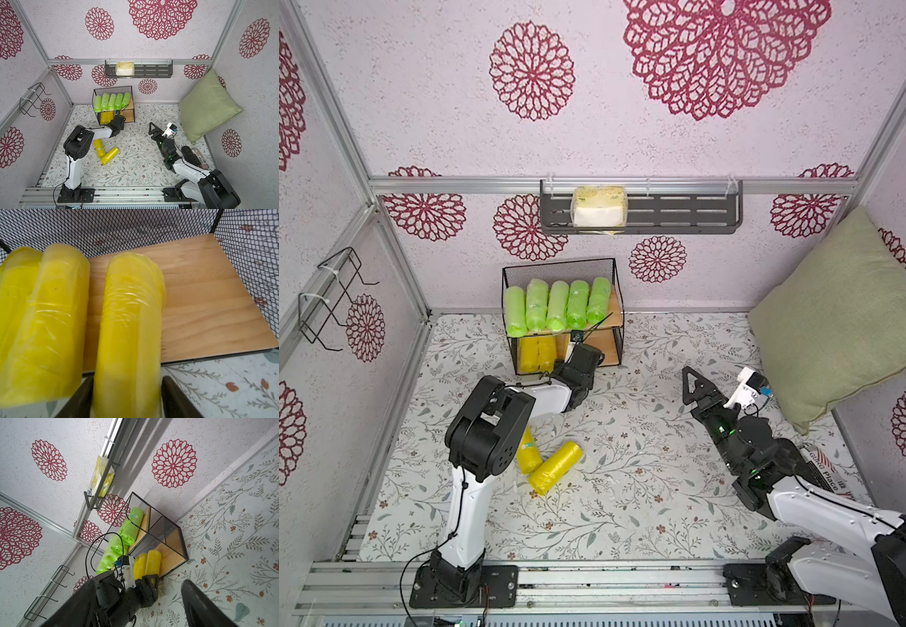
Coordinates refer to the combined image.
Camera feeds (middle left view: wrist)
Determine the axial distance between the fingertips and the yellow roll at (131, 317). about 1.3 centimeters
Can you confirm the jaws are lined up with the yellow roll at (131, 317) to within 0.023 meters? no
